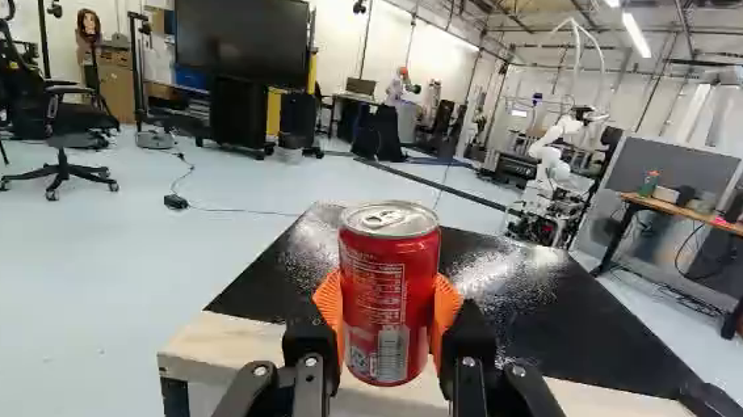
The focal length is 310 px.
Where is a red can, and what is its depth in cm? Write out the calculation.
Pixel: (398, 335)
Opposite edges: (389, 202), (389, 386)
Span in pixels = 386 - 202 = 184 px
True span ~ 11.2 cm
Depth = focal length * true span / span in pixels = 310 * 11.2 / 184 = 18.9 cm
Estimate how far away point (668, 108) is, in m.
6.031
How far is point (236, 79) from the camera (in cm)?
361.2
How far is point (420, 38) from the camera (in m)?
7.134
